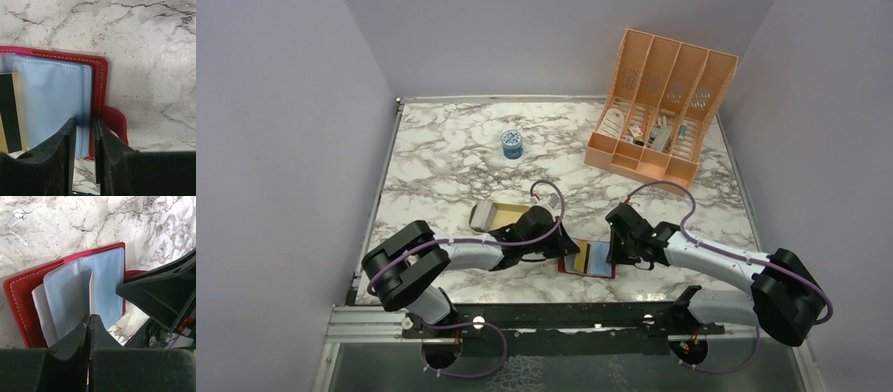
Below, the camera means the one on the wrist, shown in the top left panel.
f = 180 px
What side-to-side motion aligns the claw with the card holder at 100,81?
To line the gripper up with the card holder at 100,81, it needs to move 1.3 centimeters right.

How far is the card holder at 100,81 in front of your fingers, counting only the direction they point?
The gripper's remaining advance to be level with the card holder at 100,81 is 1.4 centimeters.

